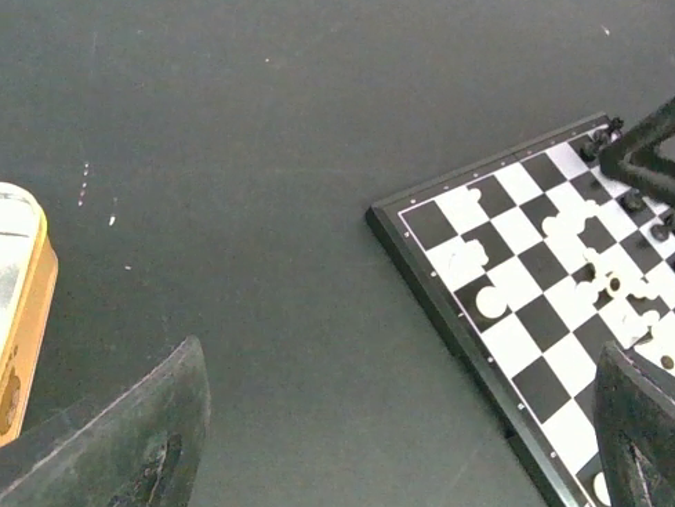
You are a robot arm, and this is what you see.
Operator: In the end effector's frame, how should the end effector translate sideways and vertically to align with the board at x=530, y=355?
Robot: right 8.0 cm; down 17.2 cm
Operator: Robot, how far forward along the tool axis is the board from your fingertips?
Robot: 19.3 cm
